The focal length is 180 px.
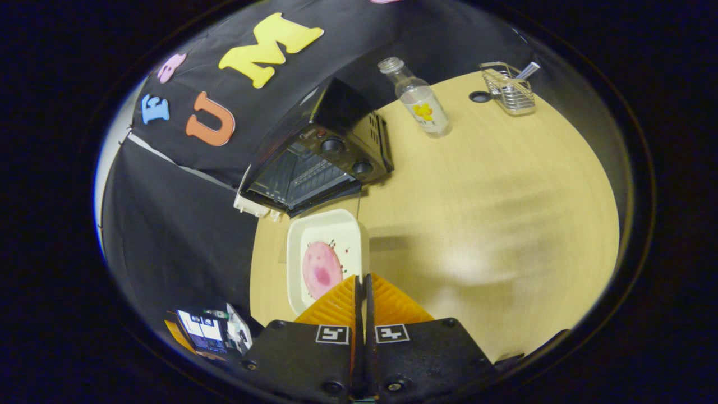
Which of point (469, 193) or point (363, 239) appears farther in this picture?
point (469, 193)

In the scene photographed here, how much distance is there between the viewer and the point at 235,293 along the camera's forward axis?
34.28 inches

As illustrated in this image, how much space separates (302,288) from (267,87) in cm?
67.9

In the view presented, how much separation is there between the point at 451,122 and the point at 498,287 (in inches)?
13.60

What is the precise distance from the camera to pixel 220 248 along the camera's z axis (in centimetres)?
90.6

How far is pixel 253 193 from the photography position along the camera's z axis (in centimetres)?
41.1

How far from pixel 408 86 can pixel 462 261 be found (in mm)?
304

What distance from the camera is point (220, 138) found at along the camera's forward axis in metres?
0.564

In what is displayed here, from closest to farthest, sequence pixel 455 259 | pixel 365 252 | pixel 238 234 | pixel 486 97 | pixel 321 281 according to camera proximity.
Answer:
pixel 365 252 < pixel 321 281 < pixel 455 259 < pixel 486 97 < pixel 238 234

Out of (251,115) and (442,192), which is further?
(251,115)

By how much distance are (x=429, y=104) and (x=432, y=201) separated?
0.607 feet

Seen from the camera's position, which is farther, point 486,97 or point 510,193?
point 486,97

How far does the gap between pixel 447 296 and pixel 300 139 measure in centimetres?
32.8

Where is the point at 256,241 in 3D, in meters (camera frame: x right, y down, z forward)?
(-0.511, 0.199, 0.763)

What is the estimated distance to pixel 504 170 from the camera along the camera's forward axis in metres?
0.203

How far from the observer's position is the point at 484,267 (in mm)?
180

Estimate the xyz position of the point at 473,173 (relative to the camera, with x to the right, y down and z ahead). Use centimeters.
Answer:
(17.9, -5.8, 23.9)

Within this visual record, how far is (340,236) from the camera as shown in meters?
0.184

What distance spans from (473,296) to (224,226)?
136.1 cm

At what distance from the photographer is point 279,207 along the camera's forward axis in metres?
0.479

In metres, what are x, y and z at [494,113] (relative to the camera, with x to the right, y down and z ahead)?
(0.267, -0.209, 0.233)

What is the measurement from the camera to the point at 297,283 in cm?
21.0

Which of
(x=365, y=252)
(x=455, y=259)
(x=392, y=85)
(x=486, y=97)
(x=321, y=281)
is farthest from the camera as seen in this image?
(x=392, y=85)
